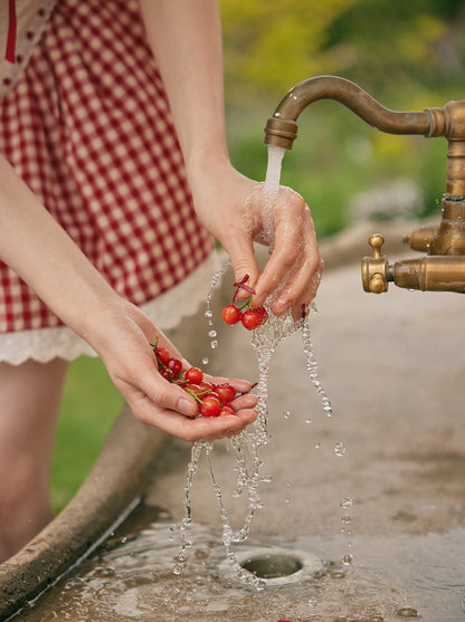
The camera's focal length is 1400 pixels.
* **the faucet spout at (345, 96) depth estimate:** 139.2 centimetres.
